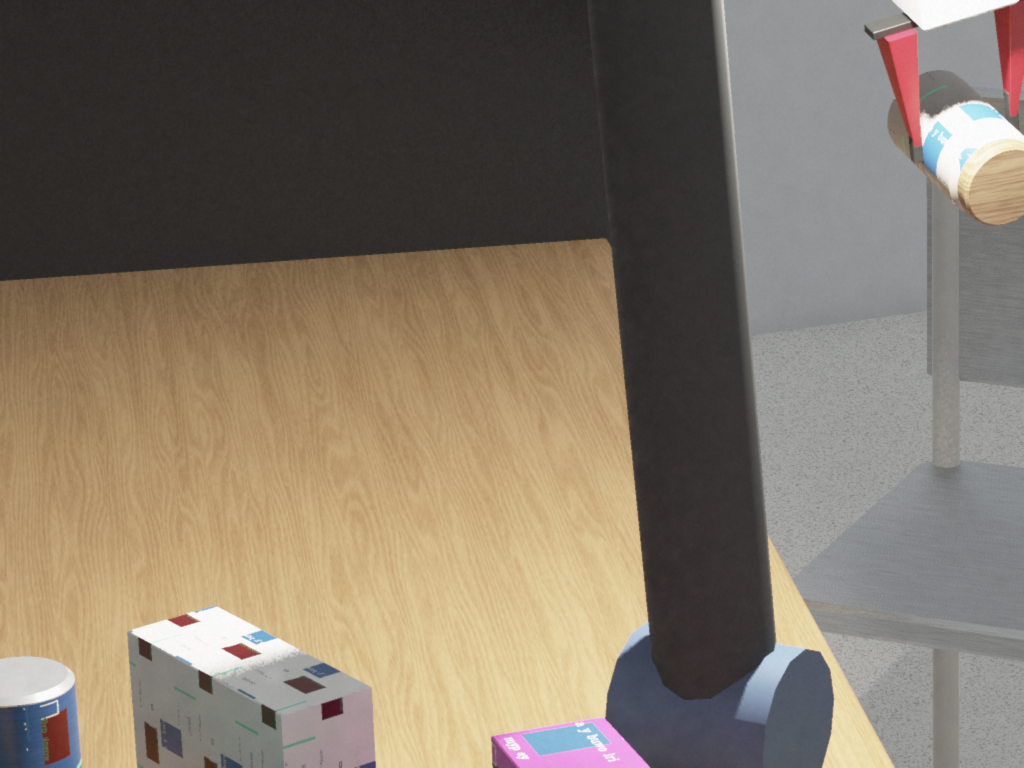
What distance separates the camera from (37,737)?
2.377 metres

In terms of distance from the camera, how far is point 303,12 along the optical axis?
3569mm

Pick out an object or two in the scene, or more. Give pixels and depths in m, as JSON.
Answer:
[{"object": "jar", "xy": [966, 148], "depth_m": 2.505}]

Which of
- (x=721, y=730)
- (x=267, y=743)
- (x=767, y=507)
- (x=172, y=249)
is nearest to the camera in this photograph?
(x=267, y=743)

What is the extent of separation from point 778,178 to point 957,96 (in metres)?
3.149

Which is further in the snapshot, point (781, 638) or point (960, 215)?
point (960, 215)

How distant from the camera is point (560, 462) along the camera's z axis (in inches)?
120.86

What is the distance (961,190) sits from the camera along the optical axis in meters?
2.504

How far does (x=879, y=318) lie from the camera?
581.7 centimetres

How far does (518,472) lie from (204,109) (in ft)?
2.280

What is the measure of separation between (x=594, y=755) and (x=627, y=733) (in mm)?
268

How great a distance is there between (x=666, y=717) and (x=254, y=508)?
76.5cm

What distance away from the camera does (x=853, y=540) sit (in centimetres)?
364.4

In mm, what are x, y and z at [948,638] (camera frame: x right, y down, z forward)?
(396, 231, 3444)

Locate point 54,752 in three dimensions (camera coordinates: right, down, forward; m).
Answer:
(-0.288, 0.232, 2.386)

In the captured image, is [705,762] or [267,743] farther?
[705,762]

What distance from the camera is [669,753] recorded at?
2302 millimetres

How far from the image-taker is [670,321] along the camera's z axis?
218.0cm
